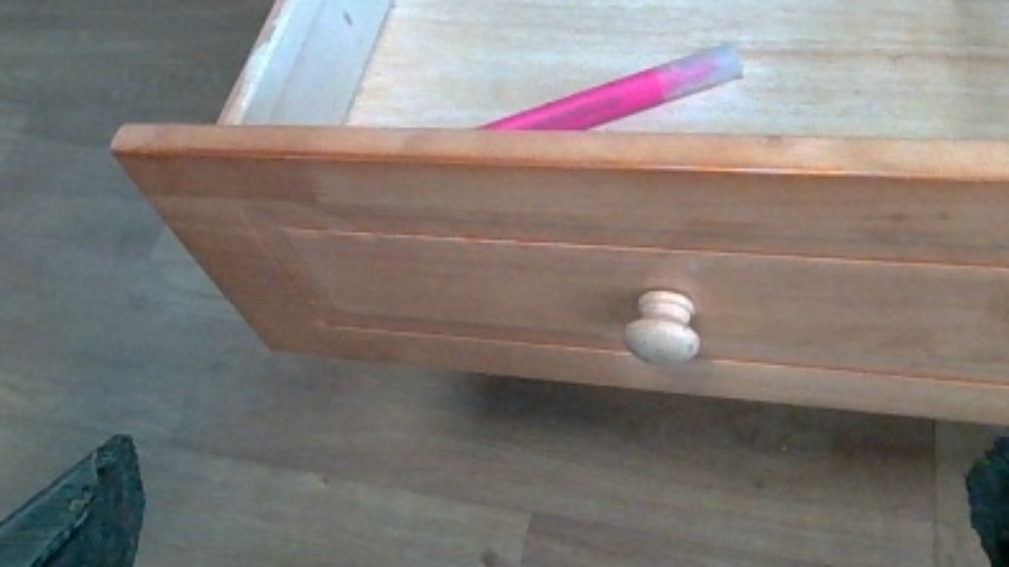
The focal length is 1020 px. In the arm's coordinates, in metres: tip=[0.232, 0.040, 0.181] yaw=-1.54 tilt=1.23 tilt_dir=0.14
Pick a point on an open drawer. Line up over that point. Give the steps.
Open drawer: at (660, 279)
Spot straight below the gripper: below the picture
Error right in the picture ≈ 0.008 m
Error up in the picture ≈ 0.154 m
Picture right, in the arm's axes = (cos(yaw), sin(yaw)) = (cos(-1.54), sin(-1.54)) = (0.031, -1.000)
Picture up, in the arm's axes = (-sin(yaw), cos(yaw)) = (1.000, 0.031)
Move = error right · picture right + error up · picture up = 0.008 · (0.031, -1.000) + 0.154 · (1.000, 0.031) = (0.154, -0.003) m
Goal = tip + move = (0.232, 0.040) + (0.154, -0.003) = (0.386, 0.037) m
Distance to move = √(0.154² + (-0.003)²) = 0.154 m
Lined up before moving (within 0.02 m)? 0.154 ≥ 0.02, so no
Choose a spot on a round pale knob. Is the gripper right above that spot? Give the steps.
Round pale knob: at (660, 333)
Spot straight below the gripper: below the picture
Error right in the picture ≈ 0.005 m
Error up in the picture ≈ 0.137 m
Picture right, in the arm's axes = (cos(yaw), sin(yaw)) = (cos(-1.54), sin(-1.54)) = (0.031, -1.000)
Picture up, in the arm's axes = (-sin(yaw), cos(yaw)) = (1.000, 0.031)
Move = error right · picture right + error up · picture up = 0.005 · (0.031, -1.000) + 0.137 · (1.000, 0.031) = (0.137, -0.001) m
Goal = tip + move = (0.232, 0.040) + (0.137, -0.001) = (0.369, 0.039) m
Distance to move = √(0.137² + (-0.001)²) = 0.137 m
Lined up (within 0.02 m)? 0.137 ≥ 0.02, so no
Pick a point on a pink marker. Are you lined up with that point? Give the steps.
Pink marker: at (614, 93)
Spot straight below the gripper: below the picture
Error right in the picture ≈ -0.001 m
Error up in the picture ≈ 0.274 m
Picture right, in the arm's axes = (cos(yaw), sin(yaw)) = (cos(-1.54), sin(-1.54)) = (0.031, -1.000)
Picture up, in the arm's axes = (-sin(yaw), cos(yaw)) = (1.000, 0.031)
Move = error right · picture right + error up · picture up = -0.001 · (0.031, -1.000) + 0.274 · (1.000, 0.031) = (0.274, 0.009) m
Goal = tip + move = (0.232, 0.040) + (0.274, 0.009) = (0.506, 0.049) m
Distance to move = √(0.274² + 0.009²) = 0.274 m
Lined up (within 0.02 m)? 0.274 ≥ 0.02, so no
